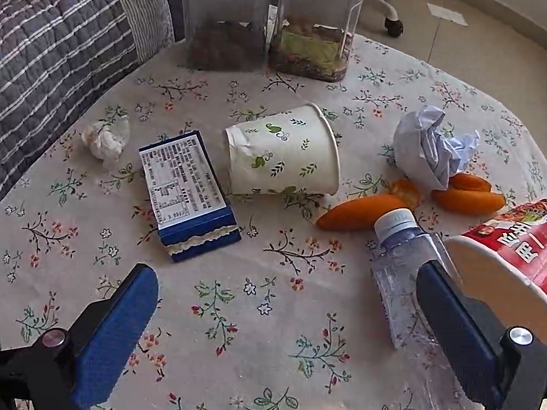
How wide must the gripper open to fit around the paper cup at (283, 153)? (Unit: cm) Return JSON. -> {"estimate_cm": 8.0}
Please give distance of the red noodle cup at (528, 261) from the paper cup at (283, 153). (Unit: cm) Return JSON. -> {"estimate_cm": 19.3}
